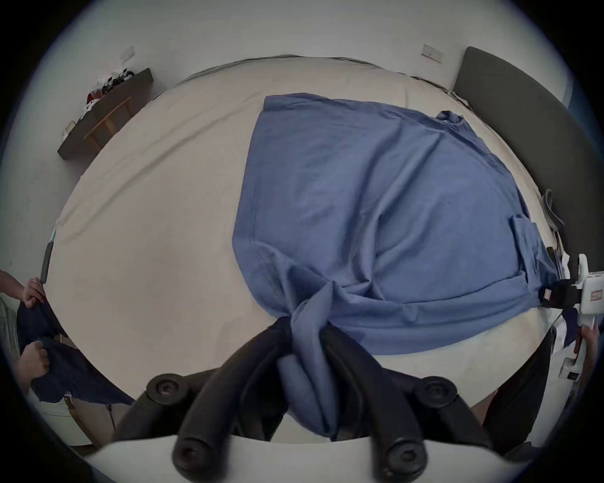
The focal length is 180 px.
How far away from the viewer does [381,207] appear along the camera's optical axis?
0.173m

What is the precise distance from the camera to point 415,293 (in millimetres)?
142

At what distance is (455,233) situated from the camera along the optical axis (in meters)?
0.167

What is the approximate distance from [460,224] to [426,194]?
0.203ft

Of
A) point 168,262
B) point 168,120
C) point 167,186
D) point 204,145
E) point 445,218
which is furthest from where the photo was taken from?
point 168,120

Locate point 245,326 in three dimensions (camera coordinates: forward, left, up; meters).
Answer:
(0.132, 0.047, -0.069)

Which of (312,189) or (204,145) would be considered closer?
(312,189)

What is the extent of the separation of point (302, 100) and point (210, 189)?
0.278m

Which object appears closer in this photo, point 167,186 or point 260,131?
point 167,186

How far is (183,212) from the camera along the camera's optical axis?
0.590ft

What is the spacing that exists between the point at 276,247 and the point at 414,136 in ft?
1.079

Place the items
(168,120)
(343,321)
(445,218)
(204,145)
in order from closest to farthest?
(343,321) → (445,218) → (204,145) → (168,120)

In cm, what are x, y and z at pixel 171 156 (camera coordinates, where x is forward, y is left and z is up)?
(23.2, 22.6, 14.9)

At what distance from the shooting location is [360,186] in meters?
0.189

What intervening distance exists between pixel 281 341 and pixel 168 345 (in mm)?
131

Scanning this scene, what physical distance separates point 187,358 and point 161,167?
283mm

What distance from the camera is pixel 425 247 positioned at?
16.0 cm

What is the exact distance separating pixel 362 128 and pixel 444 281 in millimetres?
263

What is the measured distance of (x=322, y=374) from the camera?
0.234 feet

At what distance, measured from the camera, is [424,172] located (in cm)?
21.0

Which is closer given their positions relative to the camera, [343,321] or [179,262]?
[343,321]

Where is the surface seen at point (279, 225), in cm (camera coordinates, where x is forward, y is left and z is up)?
(17.0, 2.2, 1.6)

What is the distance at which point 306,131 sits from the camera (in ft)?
0.795
